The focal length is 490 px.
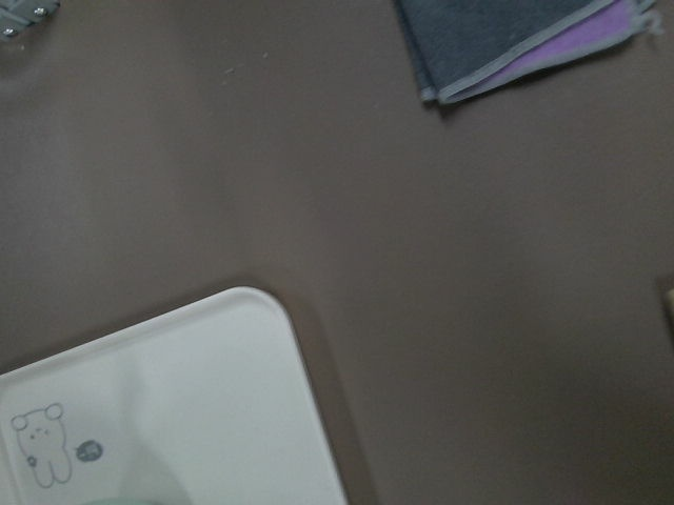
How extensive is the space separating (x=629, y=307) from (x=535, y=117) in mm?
115

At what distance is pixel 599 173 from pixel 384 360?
16.2cm

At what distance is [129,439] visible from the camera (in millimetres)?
367

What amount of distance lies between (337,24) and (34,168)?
0.882 feet

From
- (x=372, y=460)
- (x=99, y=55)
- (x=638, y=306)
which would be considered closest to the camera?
(x=638, y=306)

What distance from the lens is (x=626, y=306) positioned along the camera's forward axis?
0.259 m

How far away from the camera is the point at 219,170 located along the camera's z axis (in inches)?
13.18

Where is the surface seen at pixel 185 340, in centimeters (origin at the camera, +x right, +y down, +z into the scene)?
(-10.8, 6.4, 34.7)

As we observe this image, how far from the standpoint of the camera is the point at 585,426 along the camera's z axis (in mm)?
268

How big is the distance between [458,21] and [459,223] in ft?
0.368

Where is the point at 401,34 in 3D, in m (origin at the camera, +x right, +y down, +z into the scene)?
(0.038, -0.130, 0.291)

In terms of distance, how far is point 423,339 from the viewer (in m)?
0.295

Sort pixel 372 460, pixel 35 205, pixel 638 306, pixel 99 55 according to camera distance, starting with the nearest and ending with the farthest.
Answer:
1. pixel 638 306
2. pixel 372 460
3. pixel 99 55
4. pixel 35 205

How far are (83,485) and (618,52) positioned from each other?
0.471 metres

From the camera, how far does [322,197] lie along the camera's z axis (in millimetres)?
311

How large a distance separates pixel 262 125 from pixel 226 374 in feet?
0.561

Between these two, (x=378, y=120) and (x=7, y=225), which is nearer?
(x=378, y=120)

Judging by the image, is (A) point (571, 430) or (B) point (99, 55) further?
(B) point (99, 55)

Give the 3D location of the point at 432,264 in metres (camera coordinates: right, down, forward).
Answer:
(0.056, 0.008, 0.291)

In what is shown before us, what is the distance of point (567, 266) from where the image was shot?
0.880 ft

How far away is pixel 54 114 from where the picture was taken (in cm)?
38.1

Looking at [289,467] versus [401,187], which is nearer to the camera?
[401,187]

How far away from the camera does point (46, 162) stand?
385 mm
